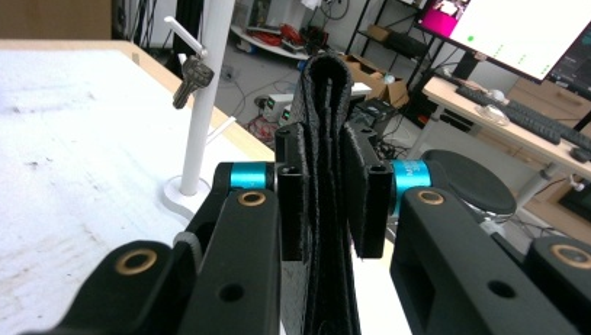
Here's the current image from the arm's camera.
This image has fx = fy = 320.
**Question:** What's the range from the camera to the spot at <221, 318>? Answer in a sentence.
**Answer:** It's roughly 0.045 m from the lens.

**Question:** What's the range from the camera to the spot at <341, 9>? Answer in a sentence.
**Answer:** It's roughly 3.152 m from the lens.

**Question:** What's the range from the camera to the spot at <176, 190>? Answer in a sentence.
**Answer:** It's roughly 0.383 m from the lens.

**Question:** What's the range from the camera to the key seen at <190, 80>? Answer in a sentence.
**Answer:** It's roughly 0.285 m from the lens.

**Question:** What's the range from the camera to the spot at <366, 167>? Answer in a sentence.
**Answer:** It's roughly 0.086 m from the lens.

